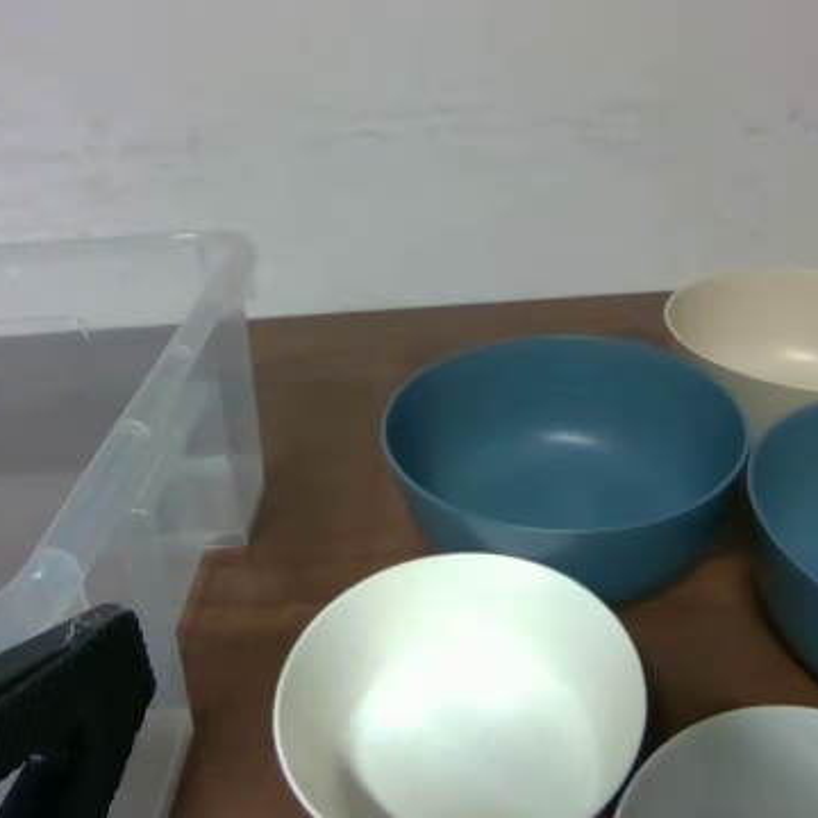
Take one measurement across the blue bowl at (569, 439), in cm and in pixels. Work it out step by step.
Physical size: about 15.9 cm
Edges: (392, 401), (726, 504)
Size in the image = sqrt((726 - 392)^2 + (504 - 401)^2) = 350 px
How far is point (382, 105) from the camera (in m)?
0.511
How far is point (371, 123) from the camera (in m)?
0.518
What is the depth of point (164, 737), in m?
0.270
